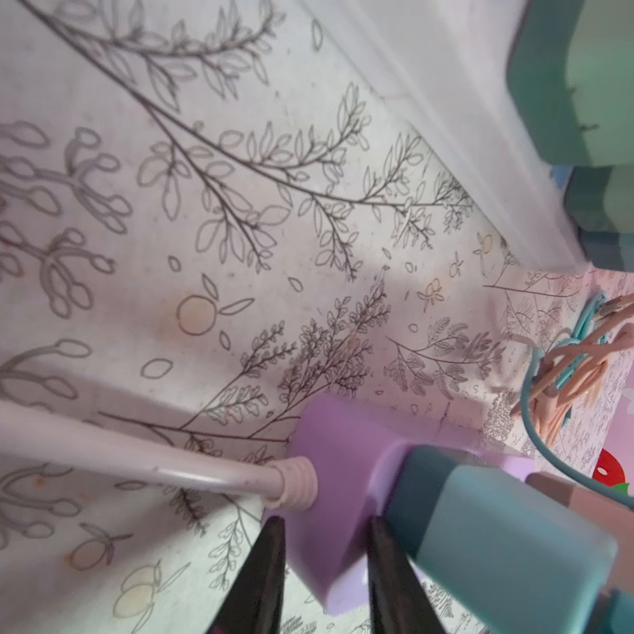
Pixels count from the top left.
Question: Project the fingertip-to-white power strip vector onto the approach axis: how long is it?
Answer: 2.9cm

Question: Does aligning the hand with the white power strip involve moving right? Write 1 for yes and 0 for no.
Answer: 1

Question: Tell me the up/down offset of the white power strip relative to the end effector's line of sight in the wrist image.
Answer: 10.4cm up

